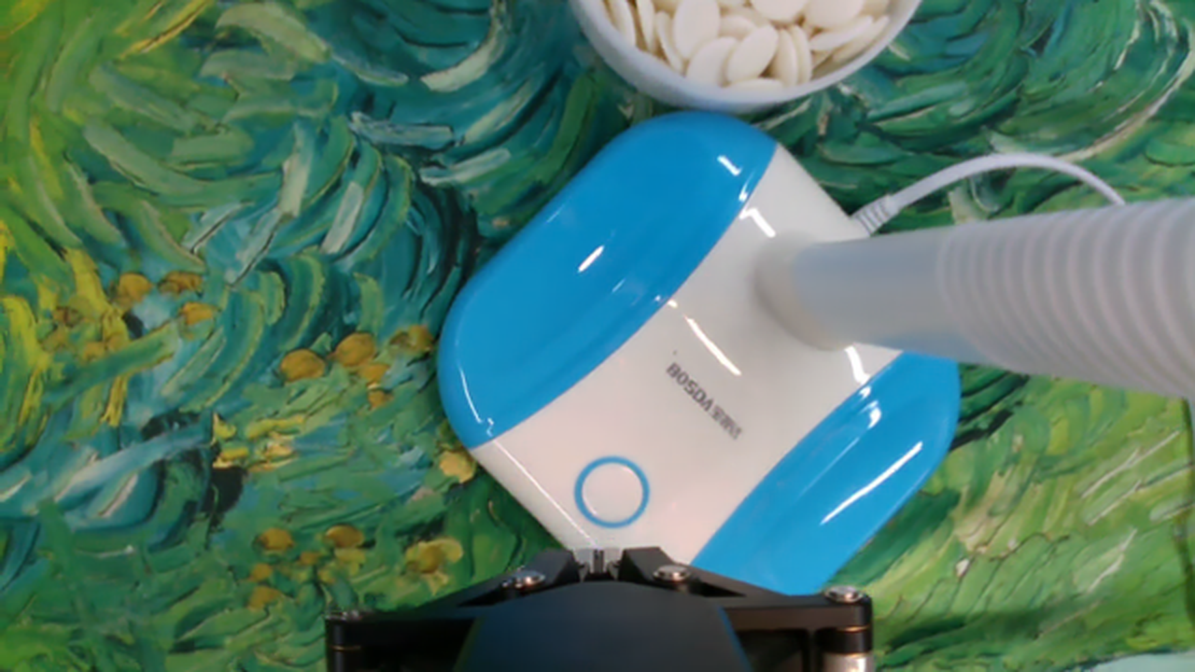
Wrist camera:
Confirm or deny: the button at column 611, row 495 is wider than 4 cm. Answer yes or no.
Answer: No.
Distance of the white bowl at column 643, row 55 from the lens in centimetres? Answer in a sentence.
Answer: It's roughly 27 cm from the lens.
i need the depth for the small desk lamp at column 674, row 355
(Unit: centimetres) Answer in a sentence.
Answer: The depth is 30 cm.
